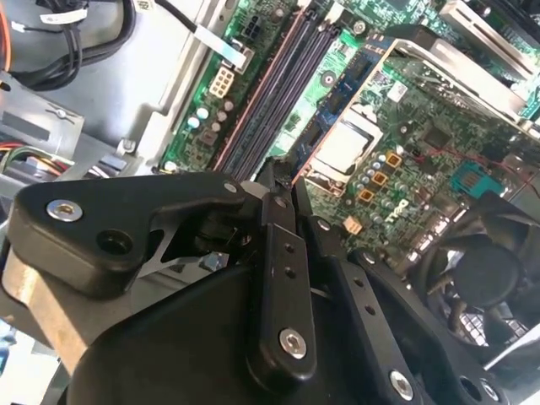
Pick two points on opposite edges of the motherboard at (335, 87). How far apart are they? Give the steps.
Physical size ≈ 23.3 cm
Edge pixels: (227, 41), (506, 160)
Size in pixels = √((506 - 227)² + (160 - 41)²) = 303 px
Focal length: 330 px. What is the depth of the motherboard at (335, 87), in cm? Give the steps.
Depth = focal length × physical size / size in pixels = 330 × 23.3 / 303 = 25.4 cm
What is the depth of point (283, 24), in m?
0.222
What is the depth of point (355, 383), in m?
0.067
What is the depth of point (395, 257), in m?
0.315
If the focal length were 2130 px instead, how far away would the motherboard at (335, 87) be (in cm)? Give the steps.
Depth = focal length × physical size / size in pixels = 2130 × 23.3 / 303 = 163.8 cm
